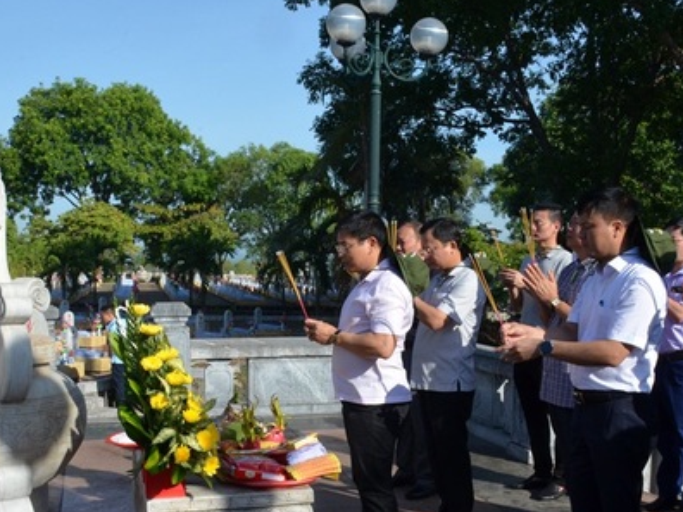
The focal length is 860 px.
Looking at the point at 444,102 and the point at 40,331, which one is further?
the point at 444,102

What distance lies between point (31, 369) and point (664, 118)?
51.8 ft

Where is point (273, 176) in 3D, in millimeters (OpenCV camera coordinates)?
(-3821, -4419, 48104)

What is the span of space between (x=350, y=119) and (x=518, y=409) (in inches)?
552

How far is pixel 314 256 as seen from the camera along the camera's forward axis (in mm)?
22890

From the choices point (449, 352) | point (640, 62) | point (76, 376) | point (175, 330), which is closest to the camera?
point (449, 352)

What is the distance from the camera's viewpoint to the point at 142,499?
379 cm

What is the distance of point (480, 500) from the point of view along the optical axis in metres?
5.66

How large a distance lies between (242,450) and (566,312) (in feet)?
5.95

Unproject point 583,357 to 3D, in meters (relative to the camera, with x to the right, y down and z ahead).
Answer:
(0.99, 0.42, 3.56)

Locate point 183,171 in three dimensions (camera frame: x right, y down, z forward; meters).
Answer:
(-7.45, -3.97, 40.48)

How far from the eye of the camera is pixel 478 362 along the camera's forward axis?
7558 mm

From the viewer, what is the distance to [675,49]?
40.3 ft

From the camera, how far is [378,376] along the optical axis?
3.91 m

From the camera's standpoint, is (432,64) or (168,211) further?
(168,211)

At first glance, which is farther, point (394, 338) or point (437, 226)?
point (437, 226)

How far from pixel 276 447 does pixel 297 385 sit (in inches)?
177

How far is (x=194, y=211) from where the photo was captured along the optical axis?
38627 mm

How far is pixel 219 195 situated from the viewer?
45613 millimetres

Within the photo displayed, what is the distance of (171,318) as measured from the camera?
764 cm

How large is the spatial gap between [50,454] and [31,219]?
36332mm

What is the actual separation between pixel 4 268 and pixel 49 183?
120 ft

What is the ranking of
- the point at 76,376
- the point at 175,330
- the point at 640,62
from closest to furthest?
the point at 175,330 < the point at 76,376 < the point at 640,62
